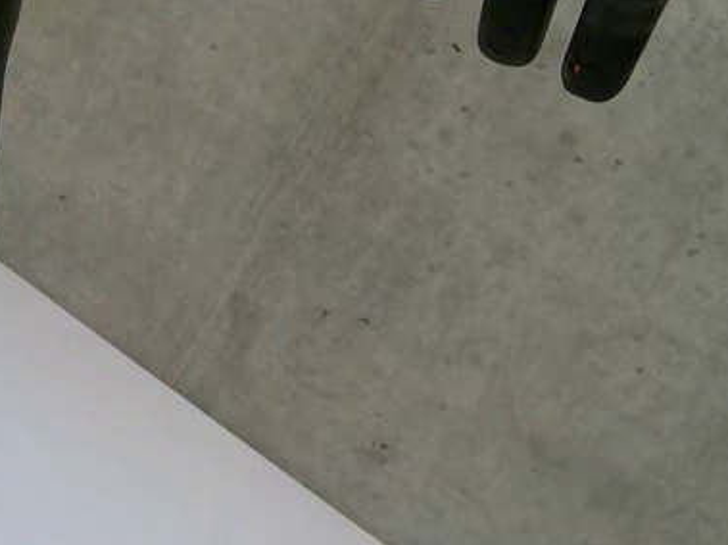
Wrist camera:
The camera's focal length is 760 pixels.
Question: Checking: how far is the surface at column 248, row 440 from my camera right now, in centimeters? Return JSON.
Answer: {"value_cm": 74.5}

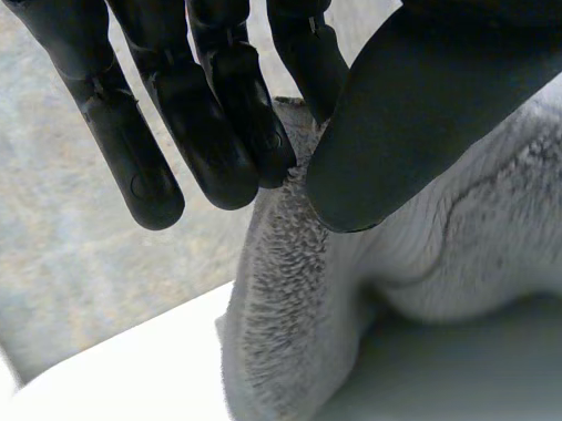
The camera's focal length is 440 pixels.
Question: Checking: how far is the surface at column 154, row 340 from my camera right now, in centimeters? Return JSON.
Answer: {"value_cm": 50.5}

